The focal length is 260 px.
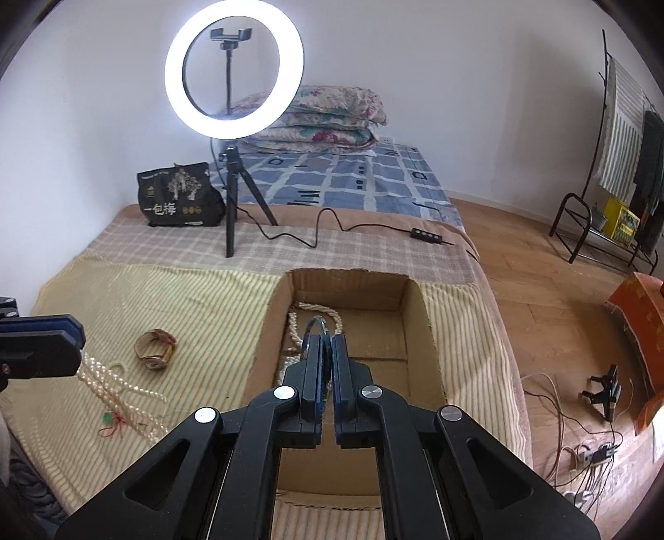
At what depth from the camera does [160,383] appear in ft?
0.822

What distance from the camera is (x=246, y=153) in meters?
1.068

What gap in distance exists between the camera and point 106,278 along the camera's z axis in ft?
1.266

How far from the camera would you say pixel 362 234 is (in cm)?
50.3

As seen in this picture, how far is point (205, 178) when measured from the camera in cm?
47.2

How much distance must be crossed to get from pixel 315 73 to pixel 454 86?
826 mm

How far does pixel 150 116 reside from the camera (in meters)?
0.586

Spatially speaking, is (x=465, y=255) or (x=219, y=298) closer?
(x=219, y=298)

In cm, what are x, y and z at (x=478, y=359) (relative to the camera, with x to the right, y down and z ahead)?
(20.0, 11.0, 28.1)

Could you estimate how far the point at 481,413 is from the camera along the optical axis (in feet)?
0.750

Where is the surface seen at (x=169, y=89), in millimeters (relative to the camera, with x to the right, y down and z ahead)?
(-277, -329, 295)

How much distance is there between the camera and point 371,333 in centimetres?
31.5

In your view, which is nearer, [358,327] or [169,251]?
[358,327]

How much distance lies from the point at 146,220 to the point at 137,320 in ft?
1.272

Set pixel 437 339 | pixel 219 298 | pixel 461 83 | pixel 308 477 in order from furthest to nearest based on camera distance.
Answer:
1. pixel 461 83
2. pixel 219 298
3. pixel 437 339
4. pixel 308 477

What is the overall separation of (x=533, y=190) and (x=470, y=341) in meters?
1.761

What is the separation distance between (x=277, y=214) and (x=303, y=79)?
121.1 centimetres
